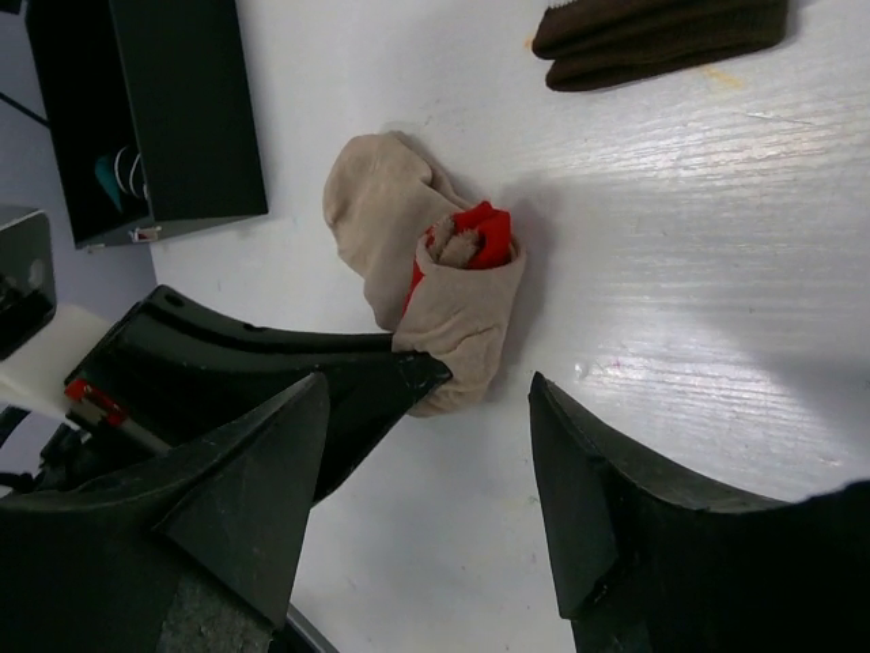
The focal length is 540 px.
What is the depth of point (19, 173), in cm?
58.6
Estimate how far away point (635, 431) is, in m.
0.192
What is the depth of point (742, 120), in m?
0.147
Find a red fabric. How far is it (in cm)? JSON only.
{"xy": [487, 221], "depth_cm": 19.7}
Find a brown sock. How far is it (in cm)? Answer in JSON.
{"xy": [605, 44], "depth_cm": 16.1}
